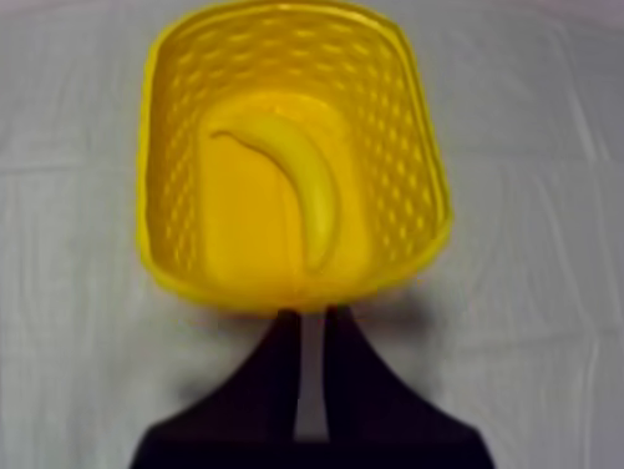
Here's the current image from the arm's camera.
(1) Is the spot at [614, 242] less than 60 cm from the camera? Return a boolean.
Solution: True
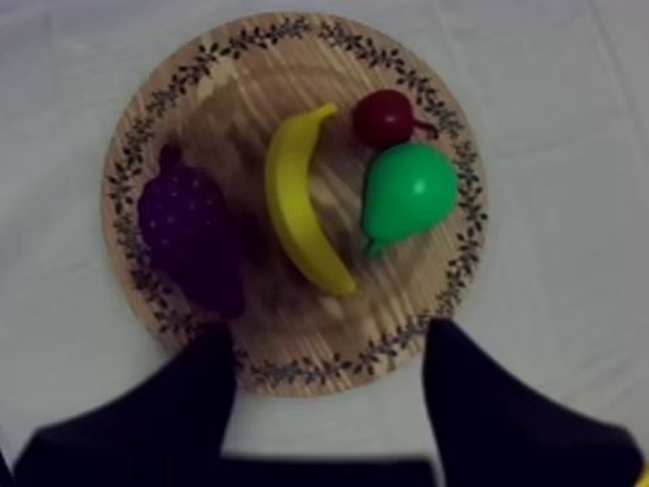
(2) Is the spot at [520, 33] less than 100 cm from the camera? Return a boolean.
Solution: True
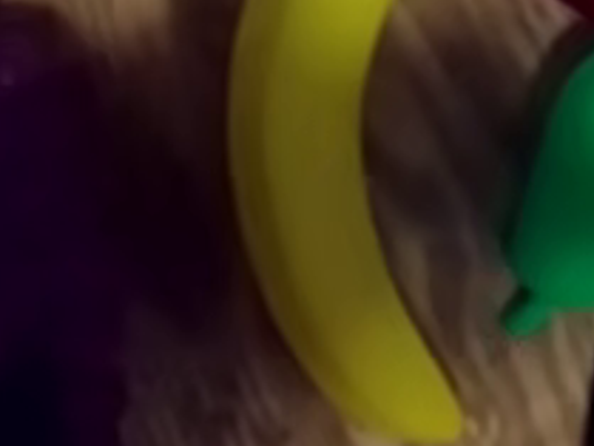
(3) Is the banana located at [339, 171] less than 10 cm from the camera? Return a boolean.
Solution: False
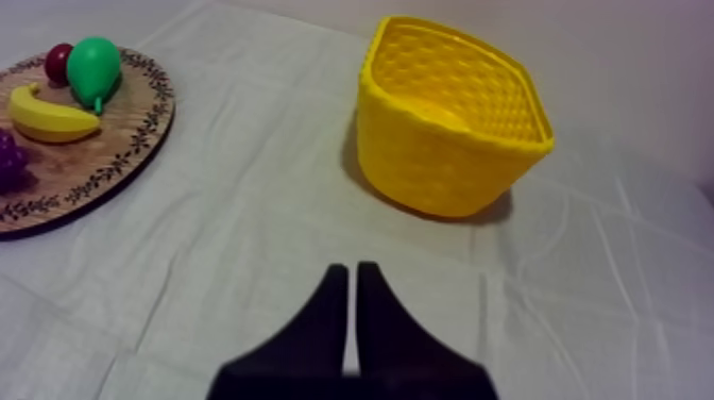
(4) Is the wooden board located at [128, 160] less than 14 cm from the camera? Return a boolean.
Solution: False
